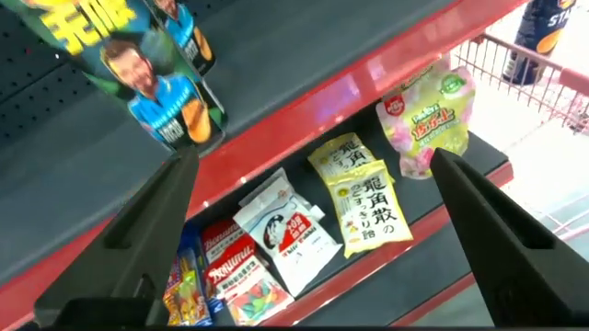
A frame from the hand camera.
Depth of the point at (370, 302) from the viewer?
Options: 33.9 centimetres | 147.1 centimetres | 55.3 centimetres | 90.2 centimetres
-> 90.2 centimetres
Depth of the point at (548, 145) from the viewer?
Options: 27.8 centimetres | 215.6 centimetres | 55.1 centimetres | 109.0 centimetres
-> 109.0 centimetres
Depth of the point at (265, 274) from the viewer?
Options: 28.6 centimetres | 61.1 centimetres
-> 61.1 centimetres
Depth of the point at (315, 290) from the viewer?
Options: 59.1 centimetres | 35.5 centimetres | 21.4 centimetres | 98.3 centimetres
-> 59.1 centimetres
